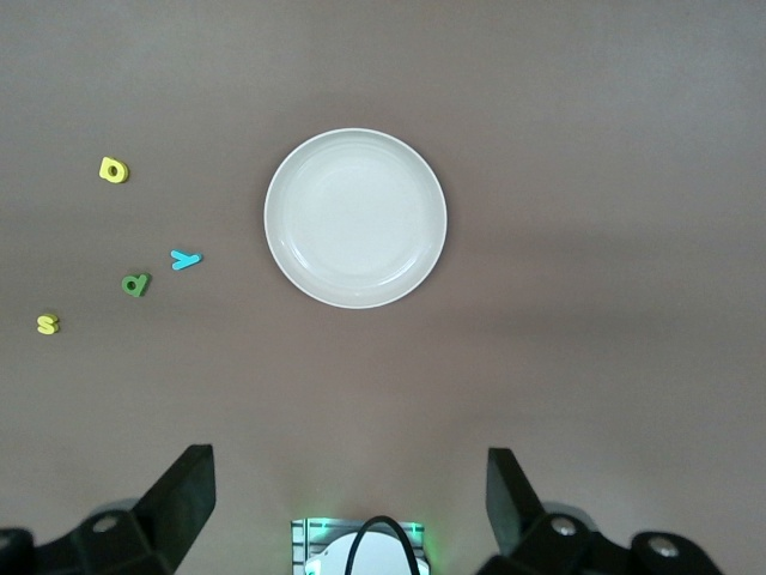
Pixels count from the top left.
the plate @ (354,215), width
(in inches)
Just about 7.7 in.
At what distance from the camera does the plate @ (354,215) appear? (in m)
Close to 0.519 m.
